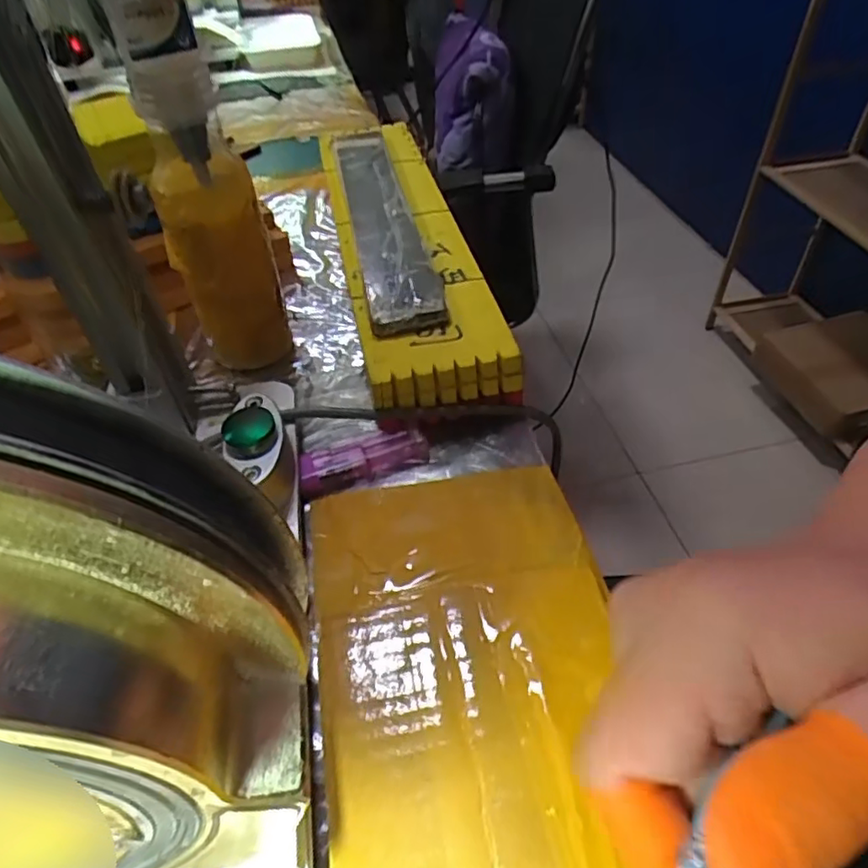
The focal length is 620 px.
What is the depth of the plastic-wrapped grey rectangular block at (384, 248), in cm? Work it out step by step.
Endpoints: (372, 133), (415, 333)
Physical span ≈ 14.4 cm
Span in the image = √((415 - 372)² + (333 - 133)²) = 205 px
Distance = focal length × physical span / span in the image = 620 × 14.4 / 205 = 43.6 cm
